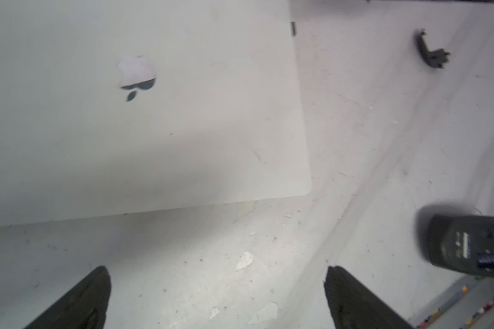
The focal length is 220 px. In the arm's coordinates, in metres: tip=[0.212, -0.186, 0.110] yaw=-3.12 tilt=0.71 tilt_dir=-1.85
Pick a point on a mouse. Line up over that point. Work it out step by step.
Mouse: at (467, 243)
Spot straight below the gripper: (196, 243)
Offset right in the image ~ 0.275 m
Offset up in the image ~ -0.008 m
Image right, in the arm's axes = (cos(yaw), sin(yaw)) = (cos(-3.12), sin(-3.12)) = (-1.000, -0.022)
Image up, in the arm's axes = (-sin(yaw), cos(yaw)) = (0.022, -1.000)
Move = offset right * image right + offset up * image up = 0.275 * (-1.000, -0.022) + (-0.008) * (0.022, -1.000) = (-0.275, 0.002) m
Target = tip + move = (0.212, -0.186) + (-0.275, 0.002) = (-0.063, -0.184) m
Distance to move = sqrt((-0.275)**2 + 0.002**2) = 0.275 m
Lined up already (within 0.02 m)? 0.275 >= 0.02, so no
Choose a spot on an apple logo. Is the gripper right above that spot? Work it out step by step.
Apple logo: at (137, 75)
Spot straight below the gripper: (196, 243)
Offset right in the image ~ -0.053 m
Offset up in the image ~ 0.129 m
Image right, in the arm's axes = (cos(yaw), sin(yaw)) = (cos(-3.12), sin(-3.12)) = (-1.000, -0.022)
Image up, in the arm's axes = (-sin(yaw), cos(yaw)) = (0.022, -1.000)
Move = offset right * image right + offset up * image up = -0.053 * (-1.000, -0.022) + 0.129 * (0.022, -1.000) = (0.056, -0.128) m
Target = tip + move = (0.212, -0.186) + (0.056, -0.128) = (0.268, -0.314) m
Distance to move = sqrt(0.056**2 + (-0.128)**2) = 0.140 m
Lined up (within 0.02 m)? 0.140 >= 0.02, so no
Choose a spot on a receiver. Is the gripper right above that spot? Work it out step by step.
Receiver: at (293, 29)
Spot straight below the gripper: (196, 243)
Offset right in the image ~ 0.101 m
Offset up in the image ~ 0.205 m
Image right, in the arm's axes = (cos(yaw), sin(yaw)) = (cos(-3.12), sin(-3.12)) = (-1.000, -0.022)
Image up, in the arm's axes = (-sin(yaw), cos(yaw)) = (0.022, -1.000)
Move = offset right * image right + offset up * image up = 0.101 * (-1.000, -0.022) + 0.205 * (0.022, -1.000) = (-0.096, -0.207) m
Target = tip + move = (0.212, -0.186) + (-0.096, -0.207) = (0.116, -0.393) m
Distance to move = sqrt((-0.096)**2 + (-0.207)**2) = 0.228 m
Lined up (within 0.02 m)? 0.228 >= 0.02, so no
